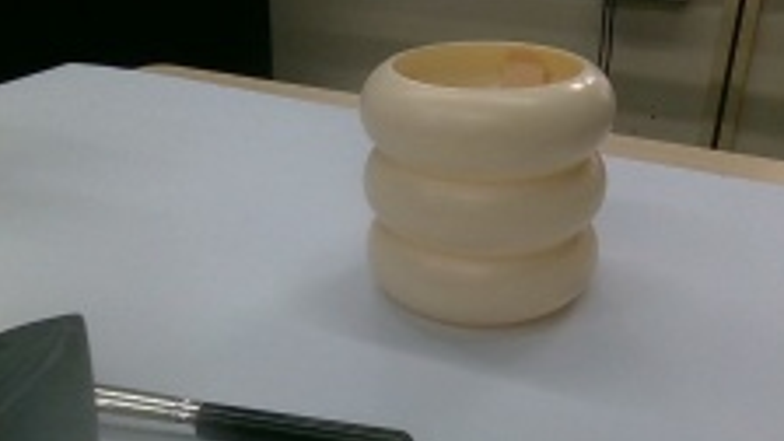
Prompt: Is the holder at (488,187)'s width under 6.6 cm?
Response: No.

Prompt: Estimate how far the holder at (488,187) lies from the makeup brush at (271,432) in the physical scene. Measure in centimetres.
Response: 12 cm.

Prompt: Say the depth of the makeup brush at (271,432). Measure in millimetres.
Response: 252 mm.

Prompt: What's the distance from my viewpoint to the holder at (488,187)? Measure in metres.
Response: 0.29 m.

